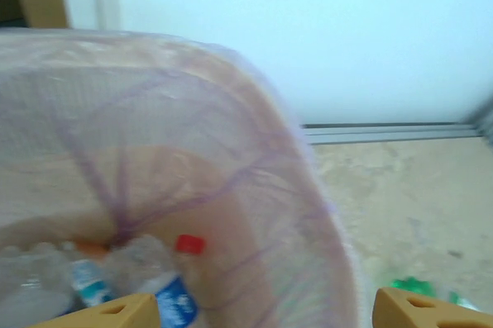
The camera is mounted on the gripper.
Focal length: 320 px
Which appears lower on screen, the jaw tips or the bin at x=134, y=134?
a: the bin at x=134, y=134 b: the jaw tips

b

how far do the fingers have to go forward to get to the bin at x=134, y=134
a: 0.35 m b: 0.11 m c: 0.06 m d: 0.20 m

d

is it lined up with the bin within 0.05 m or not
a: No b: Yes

a

